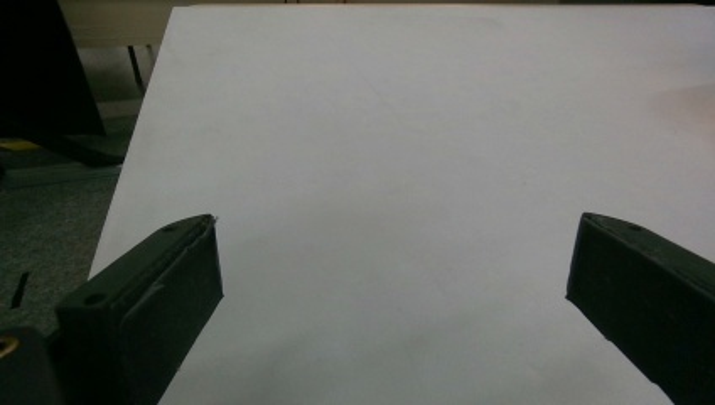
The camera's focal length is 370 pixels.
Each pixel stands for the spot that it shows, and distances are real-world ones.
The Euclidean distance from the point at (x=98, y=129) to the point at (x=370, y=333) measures 1186 mm.
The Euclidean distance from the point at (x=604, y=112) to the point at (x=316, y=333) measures 266 mm.
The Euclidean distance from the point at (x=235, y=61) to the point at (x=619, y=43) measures 382 mm.
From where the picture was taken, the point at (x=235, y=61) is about 281 mm away.
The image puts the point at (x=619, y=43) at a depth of 376 mm.
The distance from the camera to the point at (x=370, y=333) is 137 mm.
